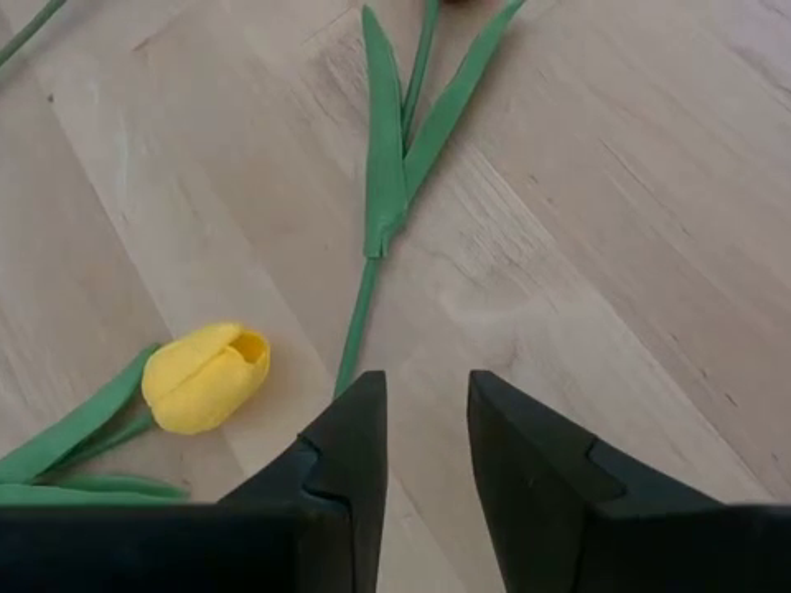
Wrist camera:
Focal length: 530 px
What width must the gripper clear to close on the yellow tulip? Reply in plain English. The span of the yellow tulip from edge to edge is 1.2 in.
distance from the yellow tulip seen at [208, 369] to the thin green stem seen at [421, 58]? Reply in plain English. The 3D distance between the yellow tulip seen at [208, 369] and the thin green stem seen at [421, 58] comes to 5.7 in.
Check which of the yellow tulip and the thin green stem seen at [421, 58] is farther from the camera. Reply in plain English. Of the yellow tulip and the thin green stem seen at [421, 58], the one farther from the camera is the thin green stem.
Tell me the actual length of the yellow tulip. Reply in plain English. Based on the photo, the length of the yellow tulip is estimated at 1.7 in.
